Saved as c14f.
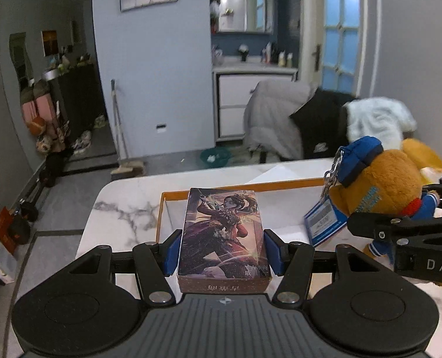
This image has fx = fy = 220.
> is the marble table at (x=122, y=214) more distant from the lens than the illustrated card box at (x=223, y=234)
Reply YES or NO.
YES.
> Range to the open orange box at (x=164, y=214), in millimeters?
I'd say 277 millimeters.
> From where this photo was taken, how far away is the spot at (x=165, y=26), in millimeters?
Maybe 1201 millimeters.
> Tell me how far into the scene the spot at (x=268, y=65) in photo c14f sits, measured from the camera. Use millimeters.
1739 millimeters.
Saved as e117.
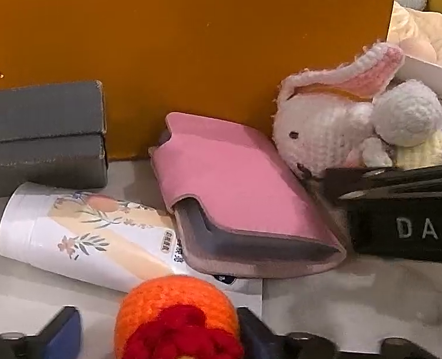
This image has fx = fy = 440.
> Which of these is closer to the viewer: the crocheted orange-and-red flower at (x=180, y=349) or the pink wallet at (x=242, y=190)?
The closer one is the crocheted orange-and-red flower.
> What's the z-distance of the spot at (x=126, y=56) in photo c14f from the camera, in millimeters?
It's 1267 millimeters away.
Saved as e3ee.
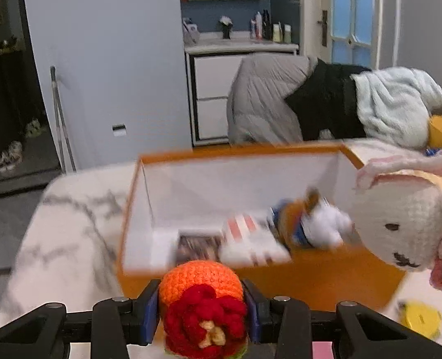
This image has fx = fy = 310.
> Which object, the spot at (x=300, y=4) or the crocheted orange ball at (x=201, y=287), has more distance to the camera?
The farther one is the spot at (x=300, y=4).
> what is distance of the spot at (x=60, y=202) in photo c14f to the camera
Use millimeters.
It's about 1458 millimeters away.
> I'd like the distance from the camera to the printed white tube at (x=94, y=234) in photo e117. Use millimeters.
Its depth is about 154 millimeters.
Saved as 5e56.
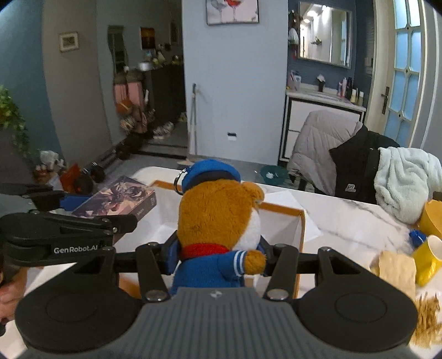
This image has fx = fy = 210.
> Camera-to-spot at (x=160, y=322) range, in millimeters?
46 millimeters, roughly.
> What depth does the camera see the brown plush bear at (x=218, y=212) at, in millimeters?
The depth is 118 millimeters.
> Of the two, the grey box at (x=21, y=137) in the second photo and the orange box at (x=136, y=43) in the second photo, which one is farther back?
The orange box is further away.
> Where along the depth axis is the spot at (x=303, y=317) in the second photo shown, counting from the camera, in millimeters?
Somewhere near 158 millimeters.
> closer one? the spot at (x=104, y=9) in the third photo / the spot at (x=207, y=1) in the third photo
The spot at (x=104, y=9) in the third photo, I think.
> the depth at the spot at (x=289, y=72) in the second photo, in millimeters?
228 millimeters, roughly.
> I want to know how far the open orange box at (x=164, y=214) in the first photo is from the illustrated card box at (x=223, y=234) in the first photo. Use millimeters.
My estimate is 172 millimeters.
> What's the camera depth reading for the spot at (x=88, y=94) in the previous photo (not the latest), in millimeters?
Estimated at 1590 millimeters.
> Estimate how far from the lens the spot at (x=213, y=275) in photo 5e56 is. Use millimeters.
I'd estimate 99 millimeters.
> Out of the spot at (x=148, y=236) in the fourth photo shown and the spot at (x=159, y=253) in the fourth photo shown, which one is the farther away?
Probably the spot at (x=148, y=236) in the fourth photo shown.
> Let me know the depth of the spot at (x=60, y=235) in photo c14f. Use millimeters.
Approximately 1176 millimeters.
